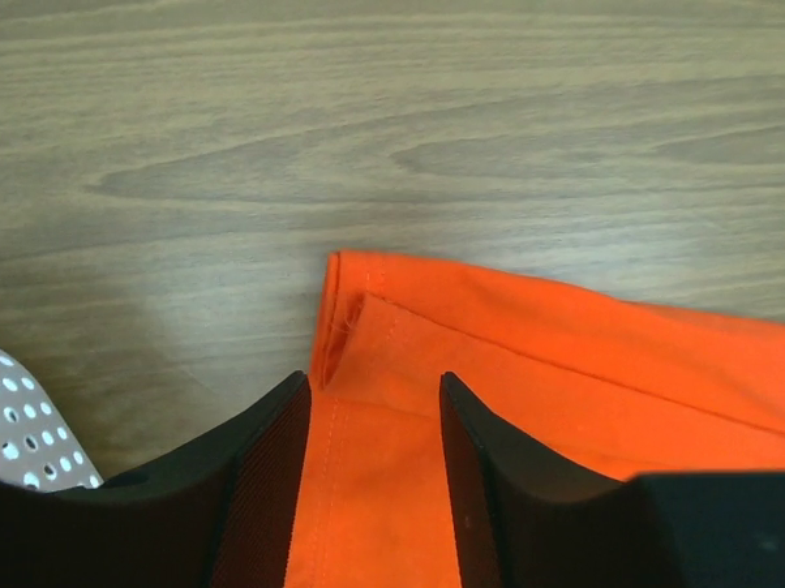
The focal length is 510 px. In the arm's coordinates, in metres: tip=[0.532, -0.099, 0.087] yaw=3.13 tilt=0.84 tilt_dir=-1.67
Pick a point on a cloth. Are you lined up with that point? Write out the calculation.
Cloth: at (629, 387)
Spot straight below the gripper: (366, 352)
Gap right in the image ≈ 0.119 m
Gap up in the image ≈ -0.020 m
Image right, in the arm's axes = (cos(yaw), sin(yaw)) = (cos(3.13), sin(3.13)) = (-1.000, 0.012)
Image up, in the arm's axes = (-sin(yaw), cos(yaw)) = (-0.012, -1.000)
Move = gap right × image right + gap up × image up = 0.119 × (-1.000, 0.012) + (-0.020) × (-0.012, -1.000) = (-0.119, 0.021) m
Goal = tip + move = (0.532, -0.099) + (-0.119, 0.021) = (0.413, -0.078) m
Distance to move = √((-0.119)² + 0.021²) = 0.121 m
Lined up (within 0.02 m)? 0.121 ≥ 0.02, so no
